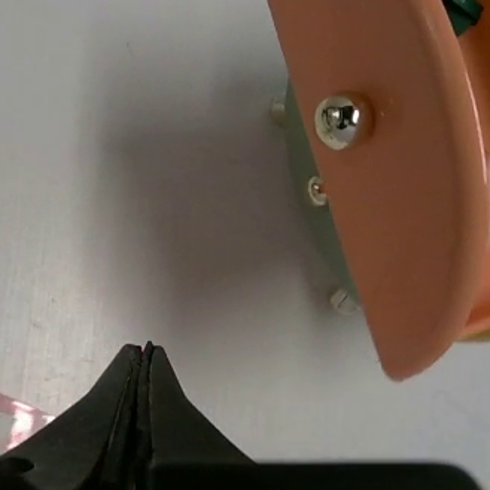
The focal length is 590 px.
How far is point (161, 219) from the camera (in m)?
0.409
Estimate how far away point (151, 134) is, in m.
0.416
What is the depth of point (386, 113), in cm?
21.4
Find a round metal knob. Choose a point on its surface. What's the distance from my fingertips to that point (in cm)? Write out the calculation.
Where the fingertips would meet: pixel (142, 359), depth ~ 14.9 cm
Round metal knob: pixel (343, 115), depth ~ 21.7 cm
Ahead = object depth - fingertip depth = 21.7 - 14.9 = 6.8 cm
Right of the fingertips ~ 7.2 cm
Down from the fingertips ~ -8.3 cm
Straight-line distance = sqrt(ahead**2 + right**2 + down**2) = sqrt(6.8**2 + 7.2**2 + (-8.3)**2) = 12.9 cm
